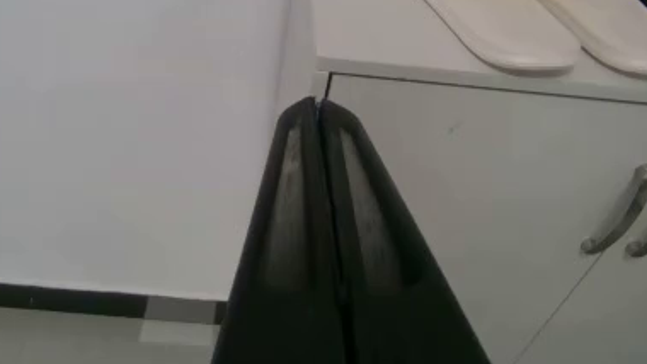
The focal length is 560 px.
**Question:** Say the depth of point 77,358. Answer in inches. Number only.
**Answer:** 35.0

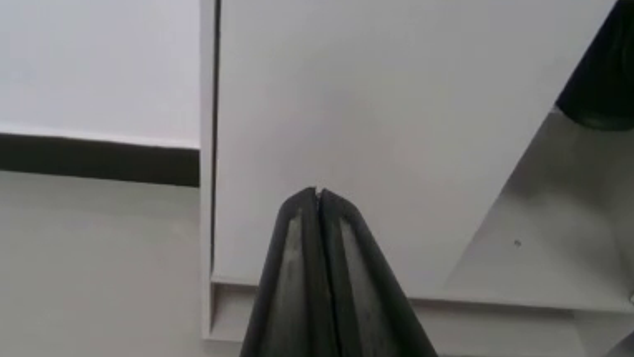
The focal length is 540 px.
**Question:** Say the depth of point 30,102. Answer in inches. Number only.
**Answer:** 26.4

